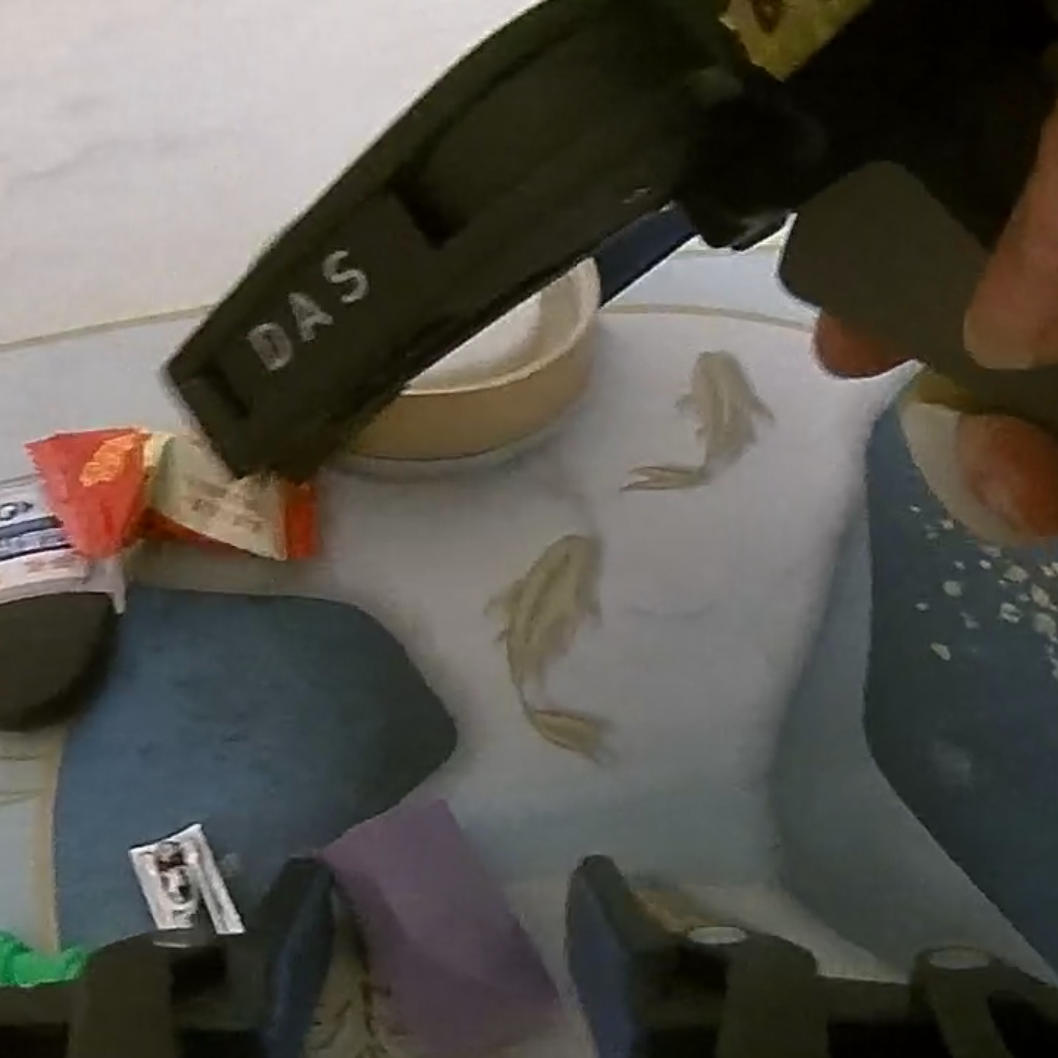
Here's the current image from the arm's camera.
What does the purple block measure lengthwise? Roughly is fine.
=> 39 millimeters
